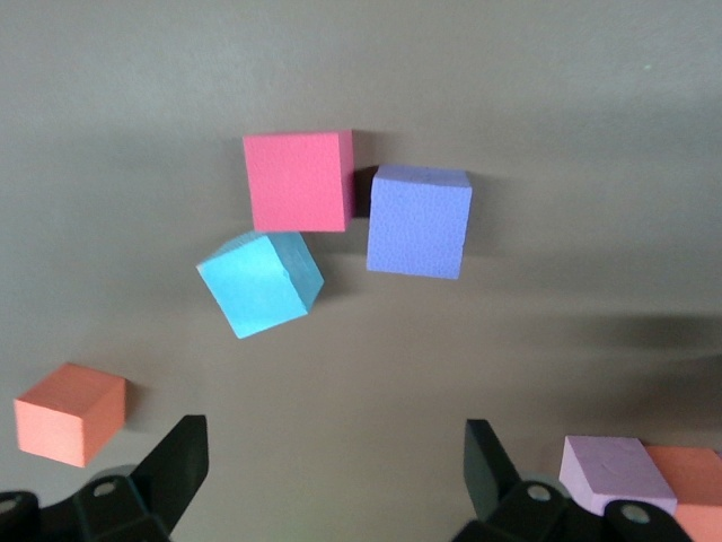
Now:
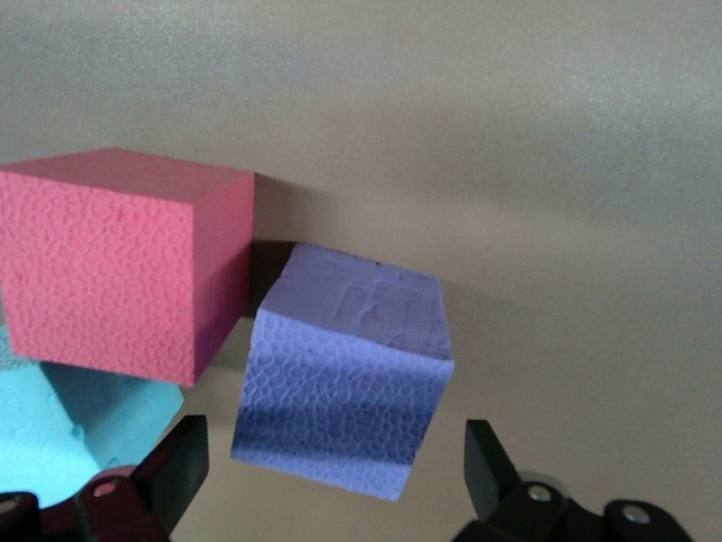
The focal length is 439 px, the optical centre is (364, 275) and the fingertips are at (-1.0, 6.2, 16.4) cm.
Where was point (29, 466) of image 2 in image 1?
[262, 299]
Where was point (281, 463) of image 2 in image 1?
[393, 266]
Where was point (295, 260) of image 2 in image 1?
[381, 168]
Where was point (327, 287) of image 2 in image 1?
[402, 173]
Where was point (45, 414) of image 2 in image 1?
[270, 265]
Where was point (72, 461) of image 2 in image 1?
[284, 291]
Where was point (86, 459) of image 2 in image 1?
[291, 289]
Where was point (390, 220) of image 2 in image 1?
[429, 141]
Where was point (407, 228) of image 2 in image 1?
[440, 144]
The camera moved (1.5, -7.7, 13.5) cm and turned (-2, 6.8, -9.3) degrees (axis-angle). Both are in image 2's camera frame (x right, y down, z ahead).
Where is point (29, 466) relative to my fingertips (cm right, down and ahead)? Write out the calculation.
Same point in image 1: (262, 299)
Lens distortion: small
Corrected for the turn = (262, 299) rotated by (2, -6.8, 9.3) degrees = (204, 263)
Parallax in y = 263 - 466 = -203 px
Pixels from centre = 263 - 275 = -12 px
Depth = (focal length * move down - pixels from centre * move ahead) / parallax = (439 * (-7.7) - (-12) * 13.5) / (-203) = (-3380.3 - (-162)) / (-203) = -3218.3 / (-203) = 15.9 cm
Right of the camera ~ -12.3 cm
Down from the camera ~ 7.0 cm
Offset = (right, down, depth) - fingertips = (-12.3, 7.0, 15.9) - (-1.0, 6.2, 16.4) = (-11.3, 0.8, -0.5) cm
Between the fingers? no
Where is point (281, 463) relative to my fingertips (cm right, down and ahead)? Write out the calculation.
Same point in image 1: (393, 266)
Lens distortion: small
Corrected for the turn = (393, 266) rotated by (2, -6.8, 9.3) degrees = (343, 251)
Parallax in y = 251 - 463 = -212 px
Pixels from centre = 251 - 275 = -24 px
Depth = (focal length * move down - pixels from centre * move ahead) / parallax = (439 * (-7.7) - (-24) * 13.5) / (-212) = (-3380.3 - (-324)) / (-212) = -3056.3 / (-212) = 14.4 cm
Right of the camera = (x - centre x) * depth / focal length = (281 - 364) * 14.4 / 439 = -2.7 cm
Down from the camera = (y - centre y) * depth / focal length = (463 - 275) * 14.4 / 439 = 6.2 cm
Offset = (right, down, depth) - fingertips = (-2.7, 6.2, 14.4) - (-1.0, 6.2, 16.4) = (-1.7, 0.0, -2.0) cm
Between the fingers? yes
